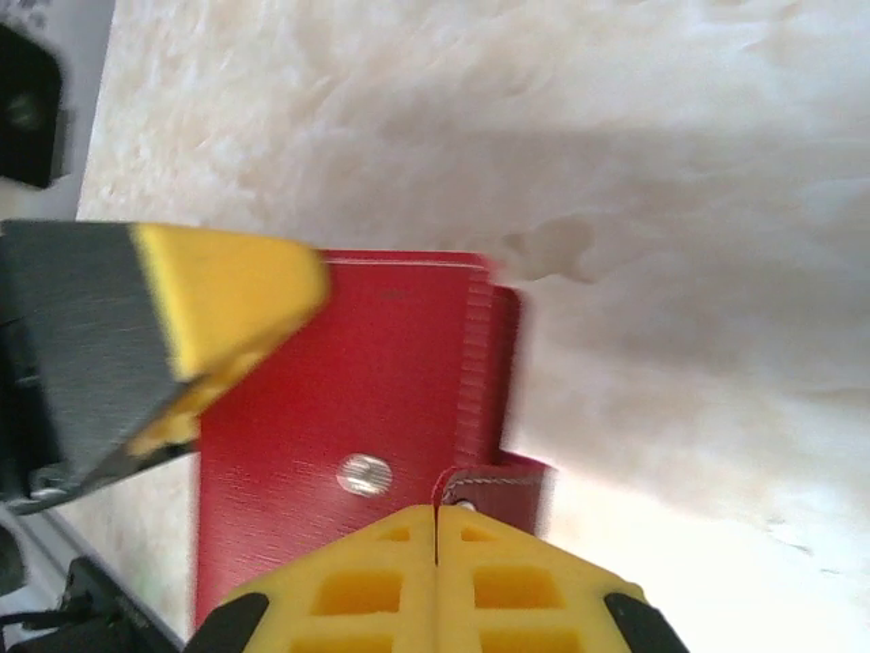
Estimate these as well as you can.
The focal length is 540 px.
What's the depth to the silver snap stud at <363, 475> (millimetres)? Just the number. 121
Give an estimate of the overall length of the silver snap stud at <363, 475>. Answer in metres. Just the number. 0.013
